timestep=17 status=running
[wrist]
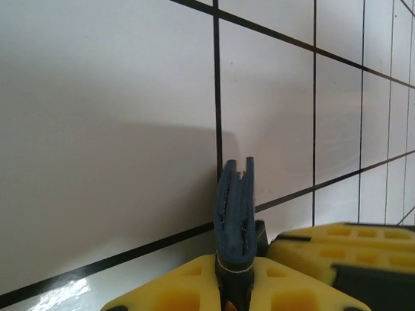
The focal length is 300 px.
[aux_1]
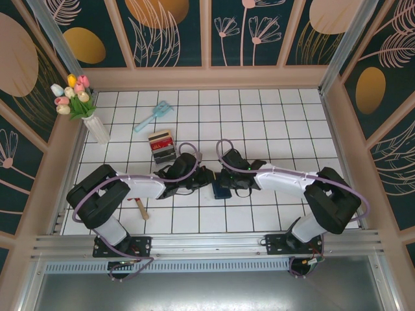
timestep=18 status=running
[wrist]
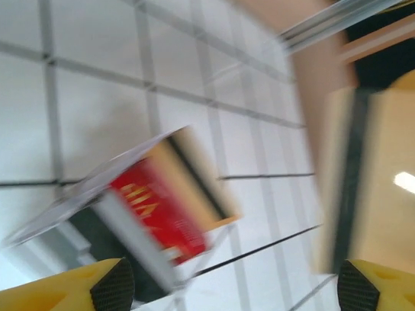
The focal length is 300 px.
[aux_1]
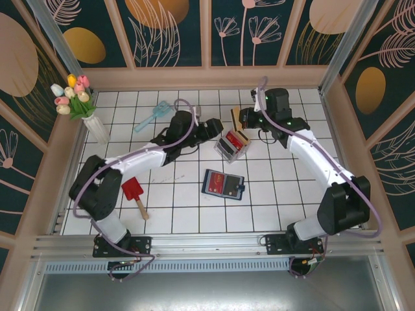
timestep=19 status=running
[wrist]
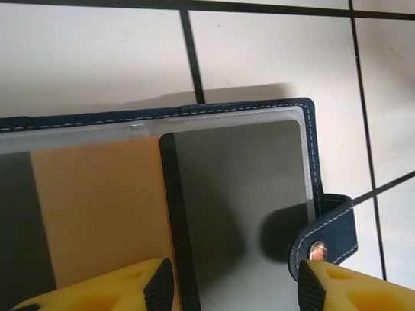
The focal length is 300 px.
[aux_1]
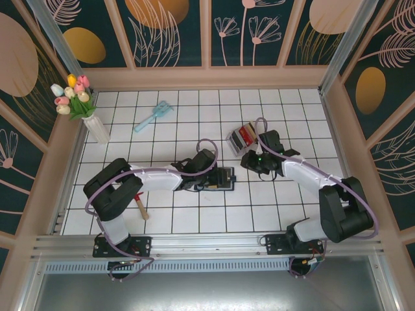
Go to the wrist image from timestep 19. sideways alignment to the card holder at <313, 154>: 3 cm right
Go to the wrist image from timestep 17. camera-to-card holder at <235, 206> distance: 10 cm
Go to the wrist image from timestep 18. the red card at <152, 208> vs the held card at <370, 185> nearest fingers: the held card
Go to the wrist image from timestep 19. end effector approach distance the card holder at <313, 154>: 4 cm
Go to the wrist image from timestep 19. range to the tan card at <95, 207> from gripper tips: 5 cm
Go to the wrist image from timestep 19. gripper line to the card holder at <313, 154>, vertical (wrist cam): 2 cm up
